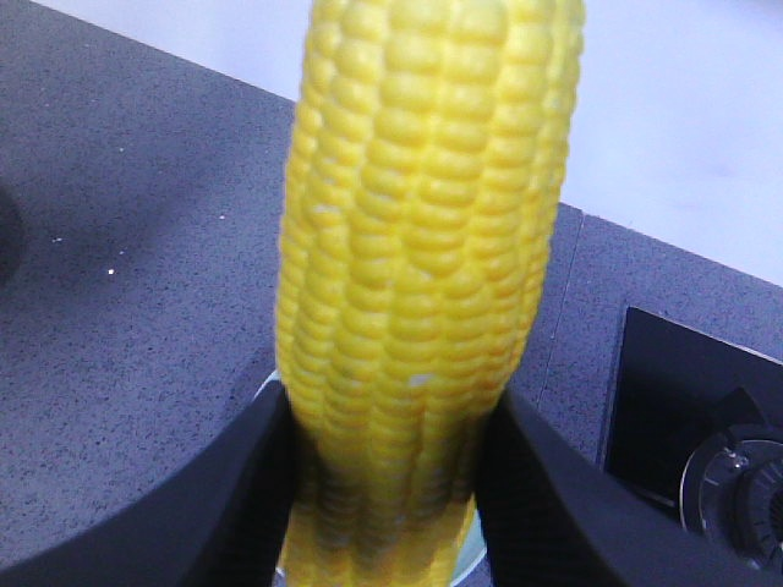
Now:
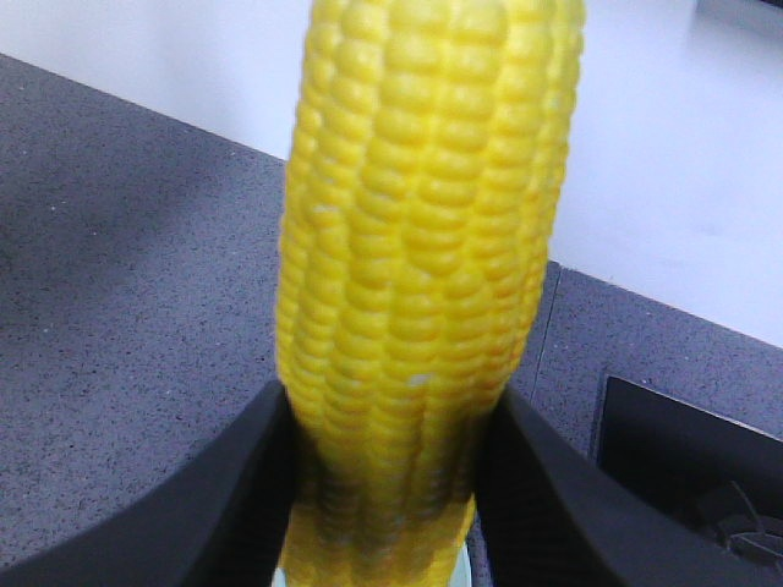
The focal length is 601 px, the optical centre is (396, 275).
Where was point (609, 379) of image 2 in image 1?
[629, 309]
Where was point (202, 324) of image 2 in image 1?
[259, 253]
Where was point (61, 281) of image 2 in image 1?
[132, 214]
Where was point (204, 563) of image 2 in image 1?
on the gripper
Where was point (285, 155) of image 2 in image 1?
hidden
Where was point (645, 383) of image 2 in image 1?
[661, 314]
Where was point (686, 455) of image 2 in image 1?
[700, 376]
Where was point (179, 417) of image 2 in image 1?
[243, 330]
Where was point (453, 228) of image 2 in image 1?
moved
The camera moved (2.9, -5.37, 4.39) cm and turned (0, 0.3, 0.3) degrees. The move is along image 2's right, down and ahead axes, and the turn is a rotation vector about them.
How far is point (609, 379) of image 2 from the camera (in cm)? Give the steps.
Match in image 1: (629, 309)
Lens distortion: small
With the camera's turn undone = (629, 309) rotated by (0, -0.3, -0.3) degrees = (626, 308)
Parallax in y = 308 - 379 = -71 px
Pixels from centre = 308 - 275 = 33 px
Depth = (focal length · move down - pixels from centre · move ahead) / parallax = (601 · (-5.37) - 33 · 4.39) / (-71) = (-3227.37 - 144.87) / (-71) = -3372.24 / (-71) = 47.5 cm
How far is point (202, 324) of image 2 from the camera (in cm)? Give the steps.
Match in image 1: (259, 253)
Lens distortion: small
With the camera's turn undone = (259, 253) rotated by (0, -0.3, -0.3) degrees = (256, 254)
Parallax in y = 254 - 324 = -70 px
Pixels from centre = 254 - 275 = -21 px
Depth = (focal length · move down - pixels from centre · move ahead) / parallax = (601 · (-5.37) - (-21) · 4.39) / (-70) = (-3227.37 - (-92.19)) / (-70) = -3135.18 / (-70) = 44.8 cm
